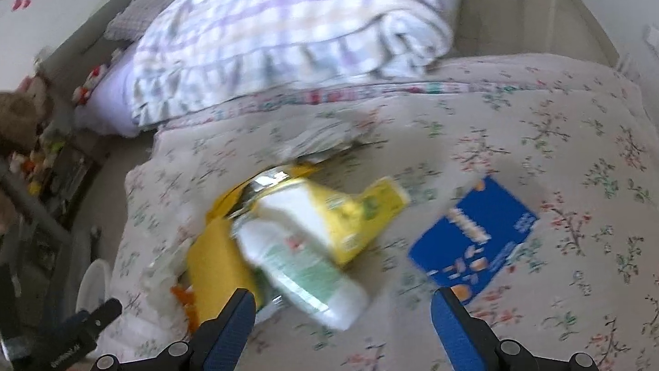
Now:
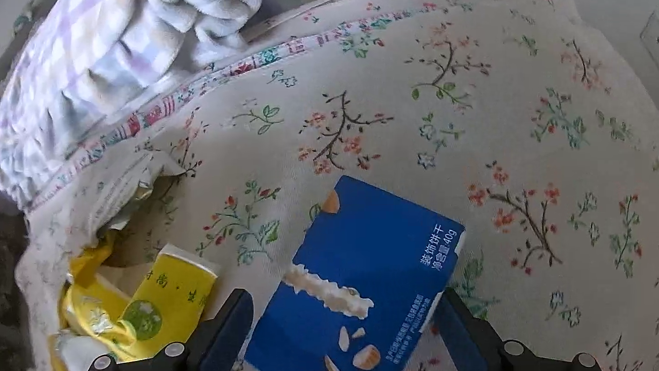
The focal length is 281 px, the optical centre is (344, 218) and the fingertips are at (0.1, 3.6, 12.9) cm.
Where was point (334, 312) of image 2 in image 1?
[467, 237]
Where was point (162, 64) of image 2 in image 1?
[367, 67]
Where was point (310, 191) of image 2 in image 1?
[457, 179]
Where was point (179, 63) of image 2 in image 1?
[375, 70]
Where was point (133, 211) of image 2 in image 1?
[330, 154]
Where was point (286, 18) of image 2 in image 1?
[448, 64]
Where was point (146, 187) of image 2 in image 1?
[346, 142]
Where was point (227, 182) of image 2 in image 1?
[406, 159]
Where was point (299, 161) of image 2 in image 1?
[453, 161]
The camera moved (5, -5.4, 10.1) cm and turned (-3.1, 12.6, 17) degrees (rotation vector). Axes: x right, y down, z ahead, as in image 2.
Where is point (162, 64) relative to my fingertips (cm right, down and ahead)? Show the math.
Match in image 1: (367, 67)
Lens distortion: too large to triangulate
Depth by eye ≈ 14.9 cm
Right of the camera ≈ -13.1 cm
Down from the camera ≈ -11.1 cm
Offset = (right, down, depth) - fingertips = (-13.1, -11.1, 14.9) - (0.1, 3.6, 12.9) = (-13.2, -14.7, 2.0) cm
Between the fingers? no
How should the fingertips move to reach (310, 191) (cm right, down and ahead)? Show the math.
Match in image 1: (457, 179)
Lens distortion: too large to triangulate
Depth by eye ≈ 14.6 cm
Right of the camera = (x - centre x) × depth / focal length = (310 - 344) × 14.6 / 281 = -1.8 cm
Down from the camera = (y - centre y) × depth / focal length = (191 - 218) × 14.6 / 281 = -1.4 cm
Offset = (right, down, depth) - fingertips = (-1.8, -1.4, 14.6) - (0.1, 3.6, 12.9) = (-1.9, -5.0, 1.7) cm
Between the fingers? no
